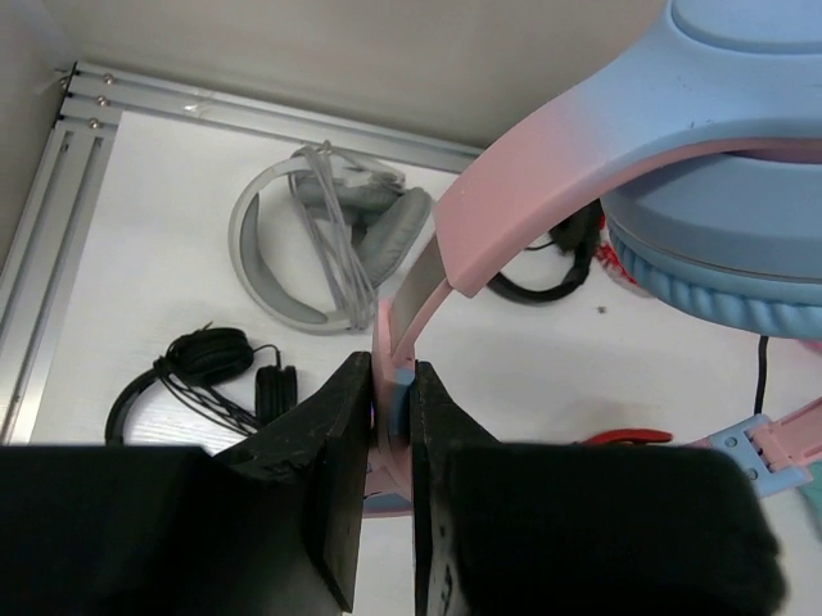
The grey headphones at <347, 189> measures 154 millimeters across.
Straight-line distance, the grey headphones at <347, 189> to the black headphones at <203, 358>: 203 millimeters.
